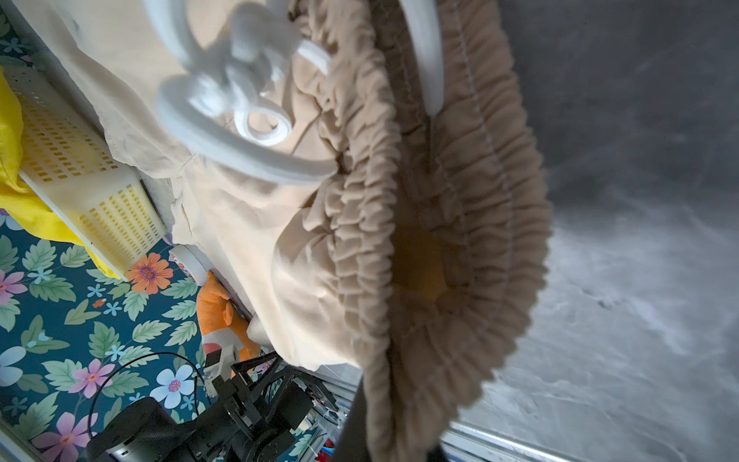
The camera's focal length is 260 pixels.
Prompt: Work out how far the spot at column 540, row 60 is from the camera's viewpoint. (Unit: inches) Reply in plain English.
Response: The camera sees the spot at column 540, row 60 at a depth of 2.7in.

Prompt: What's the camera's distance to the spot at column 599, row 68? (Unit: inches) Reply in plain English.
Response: The z-distance from the camera to the spot at column 599, row 68 is 2.5in.

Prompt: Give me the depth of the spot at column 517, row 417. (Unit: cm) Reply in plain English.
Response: The range from the camera to the spot at column 517, row 417 is 16.5cm.

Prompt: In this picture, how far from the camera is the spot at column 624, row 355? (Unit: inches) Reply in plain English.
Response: The spot at column 624, row 355 lies at roughly 3.9in from the camera.

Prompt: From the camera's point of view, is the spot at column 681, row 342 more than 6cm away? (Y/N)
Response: Y.

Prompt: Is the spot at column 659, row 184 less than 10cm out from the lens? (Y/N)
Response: Y.

